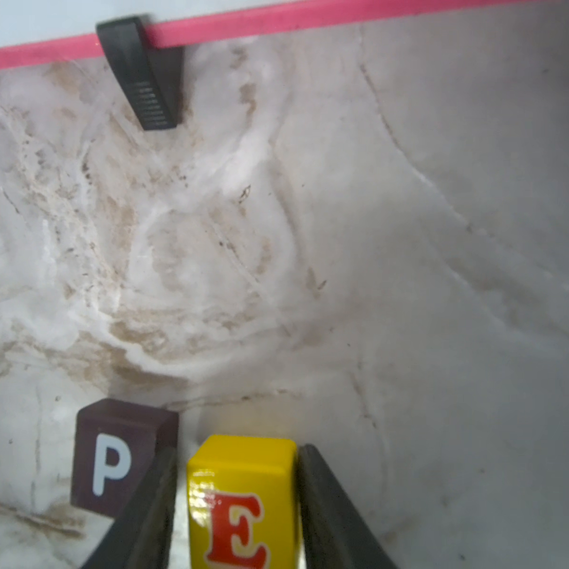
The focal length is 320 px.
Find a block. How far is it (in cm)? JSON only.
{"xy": [242, 499], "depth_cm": 8.1}
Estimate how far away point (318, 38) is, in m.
0.102
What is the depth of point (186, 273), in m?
0.112
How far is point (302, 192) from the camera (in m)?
0.102
